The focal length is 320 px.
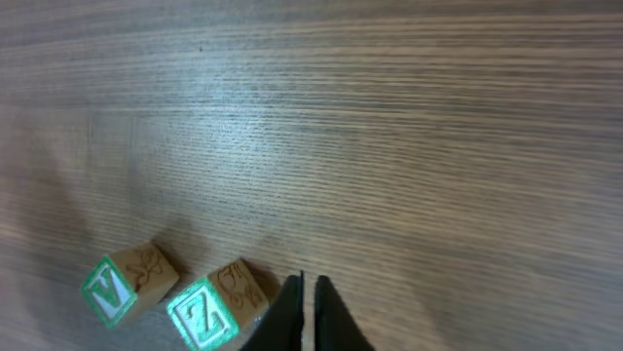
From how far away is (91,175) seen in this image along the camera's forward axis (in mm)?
200

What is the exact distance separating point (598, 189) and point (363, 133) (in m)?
0.094

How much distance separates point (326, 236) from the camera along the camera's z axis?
15.4 cm

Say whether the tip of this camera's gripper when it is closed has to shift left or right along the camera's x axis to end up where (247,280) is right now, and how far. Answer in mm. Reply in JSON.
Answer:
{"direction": "left", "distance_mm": 31}

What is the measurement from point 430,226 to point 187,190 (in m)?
0.129

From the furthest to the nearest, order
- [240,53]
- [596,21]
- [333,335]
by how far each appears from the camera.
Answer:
[240,53], [596,21], [333,335]

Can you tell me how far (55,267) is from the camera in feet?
0.701

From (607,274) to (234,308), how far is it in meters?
0.152

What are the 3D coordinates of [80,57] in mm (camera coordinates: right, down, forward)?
(-147, -75, 201)

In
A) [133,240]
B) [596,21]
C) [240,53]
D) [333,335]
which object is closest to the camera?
[333,335]

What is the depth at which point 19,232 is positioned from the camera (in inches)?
8.81

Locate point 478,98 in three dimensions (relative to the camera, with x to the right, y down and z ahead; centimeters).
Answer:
(7.2, -3.2, 13.2)

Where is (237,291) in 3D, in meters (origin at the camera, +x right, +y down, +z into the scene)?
(-0.034, 0.056, 0.150)

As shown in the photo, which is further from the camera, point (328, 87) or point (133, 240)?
point (133, 240)

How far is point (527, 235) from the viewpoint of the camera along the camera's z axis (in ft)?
0.421

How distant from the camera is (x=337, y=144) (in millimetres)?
151

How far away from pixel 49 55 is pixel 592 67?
0.980 feet

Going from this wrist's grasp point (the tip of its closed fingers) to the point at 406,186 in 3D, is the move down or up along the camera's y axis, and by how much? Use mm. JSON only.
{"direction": "up", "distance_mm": 29}

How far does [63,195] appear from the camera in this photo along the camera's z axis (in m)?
0.209

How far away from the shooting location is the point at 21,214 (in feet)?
0.731

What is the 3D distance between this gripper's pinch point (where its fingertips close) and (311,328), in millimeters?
75

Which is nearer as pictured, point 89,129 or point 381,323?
point 381,323

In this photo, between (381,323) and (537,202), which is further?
(381,323)

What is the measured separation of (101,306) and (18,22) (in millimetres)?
204

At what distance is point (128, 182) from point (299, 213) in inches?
4.35

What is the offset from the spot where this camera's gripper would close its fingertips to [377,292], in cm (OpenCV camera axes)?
(3.2, 2.0, 5.3)

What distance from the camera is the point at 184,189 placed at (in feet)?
0.587
